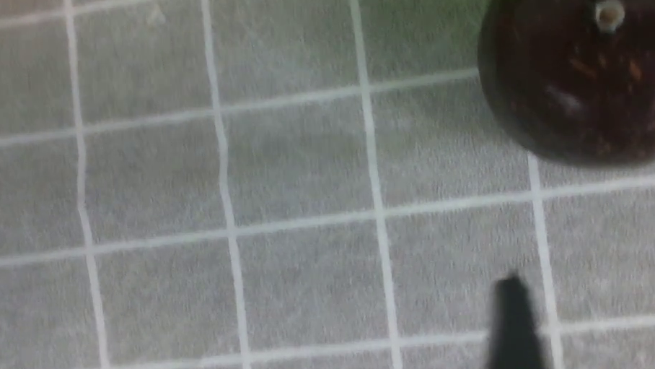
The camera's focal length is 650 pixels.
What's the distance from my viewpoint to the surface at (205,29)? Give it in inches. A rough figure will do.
around 9 in

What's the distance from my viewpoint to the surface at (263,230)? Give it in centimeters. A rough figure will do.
around 22 cm

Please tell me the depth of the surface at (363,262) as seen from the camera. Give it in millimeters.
around 210 mm

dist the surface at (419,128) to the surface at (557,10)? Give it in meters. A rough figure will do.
around 0.07 m

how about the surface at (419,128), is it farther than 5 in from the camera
yes

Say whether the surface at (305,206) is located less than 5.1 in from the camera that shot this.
no

